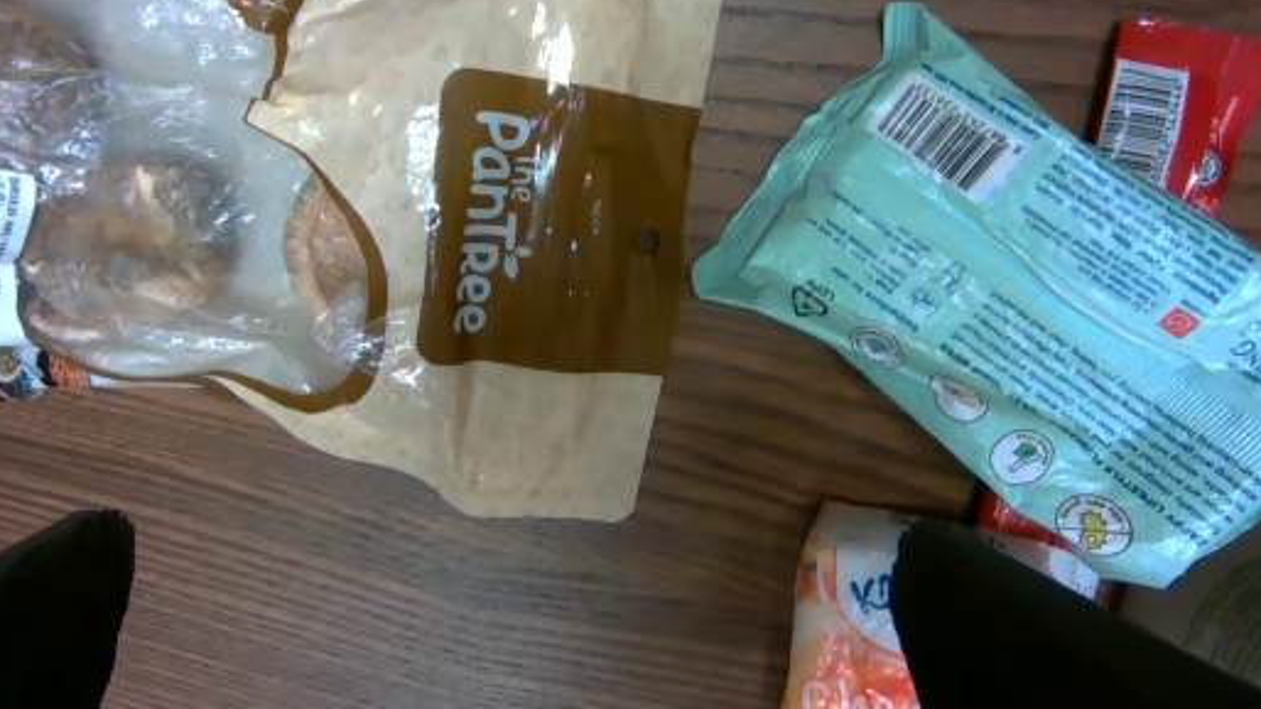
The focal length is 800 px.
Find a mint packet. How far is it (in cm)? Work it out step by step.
Pixel: (1014, 305)
Edge pixels: (949, 450), (1141, 180)
Size in the image = sqrt((1141 - 949)^2 + (450 - 180)^2) = 331 px
True size ≈ 6.7 cm
Depth = focal length * true size / size in the image = 800 * 6.7 / 331 = 16.2 cm
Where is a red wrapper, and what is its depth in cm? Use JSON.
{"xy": [1183, 82], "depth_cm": 17.8}
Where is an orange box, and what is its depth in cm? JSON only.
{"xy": [847, 617], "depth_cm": 18.8}
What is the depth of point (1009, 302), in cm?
17.0
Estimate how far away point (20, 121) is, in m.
0.195
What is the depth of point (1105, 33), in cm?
18.4
